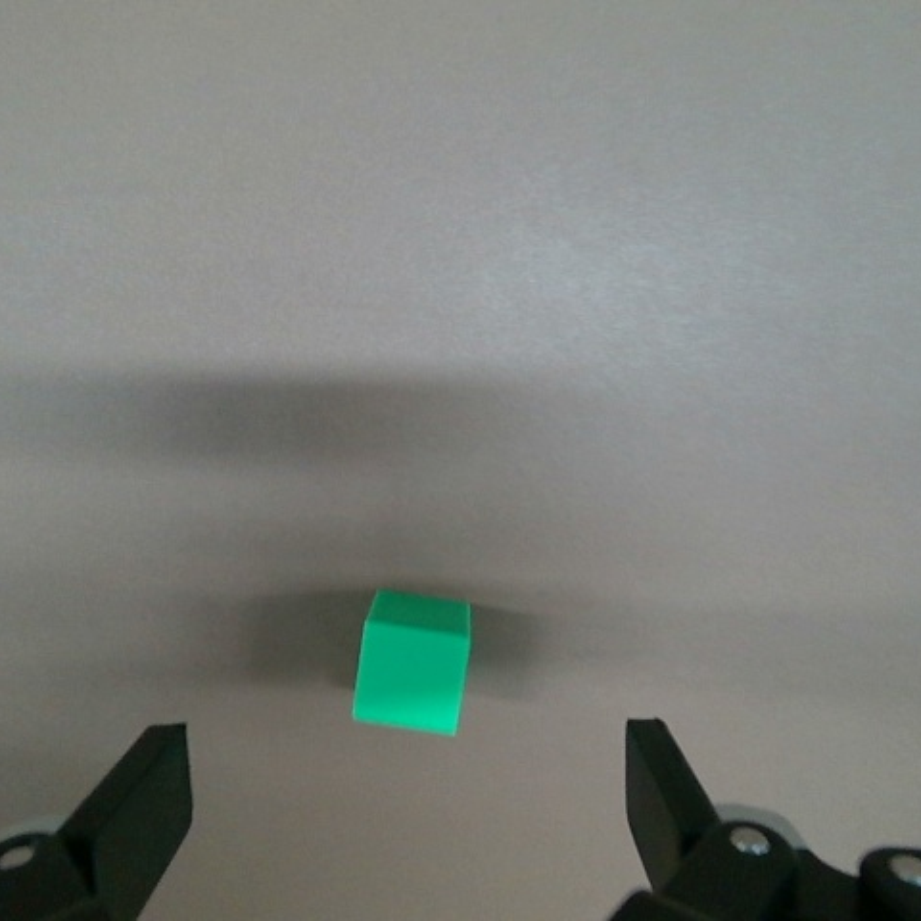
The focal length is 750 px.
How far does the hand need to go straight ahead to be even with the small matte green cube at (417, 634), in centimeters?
8 centimeters
